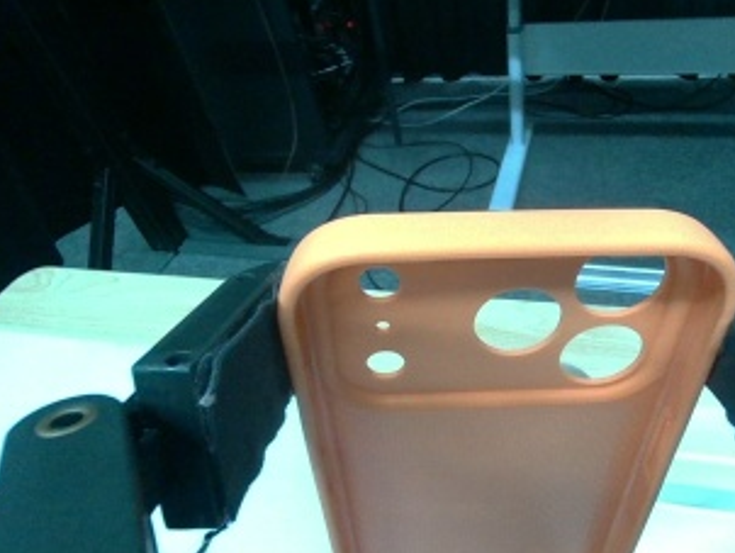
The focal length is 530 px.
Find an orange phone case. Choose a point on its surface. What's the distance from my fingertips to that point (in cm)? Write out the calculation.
Where the fingertips would meet: pixel (488, 295), depth ≈ 11.2 cm
Orange phone case: pixel (487, 454), depth ≈ 10.5 cm
Ahead = object depth - fingertip depth = 10.5 - 11.2 = -0.7 cm
Right of the fingertips ≈ -0.1 cm
Down from the fingertips ≈ 3.1 cm
Distance = √(ahead² + right² + down²) = √((-0.7)² + (-0.1)² + 3.1²) = 3.2 cm
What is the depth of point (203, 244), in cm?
155.4
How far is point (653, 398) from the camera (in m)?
0.10
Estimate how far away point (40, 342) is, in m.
0.44
